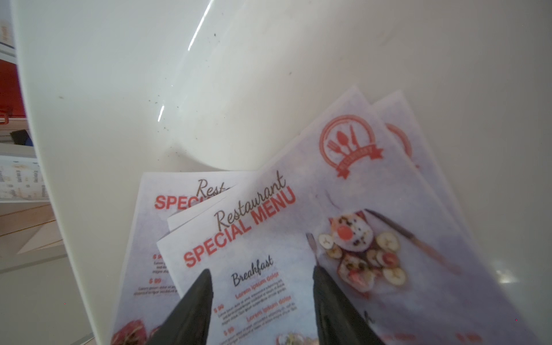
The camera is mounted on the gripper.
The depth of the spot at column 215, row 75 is 11.3 centimeters.
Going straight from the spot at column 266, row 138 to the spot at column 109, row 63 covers 9.6 centimeters.
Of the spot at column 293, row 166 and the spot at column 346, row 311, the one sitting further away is the spot at column 293, row 166.
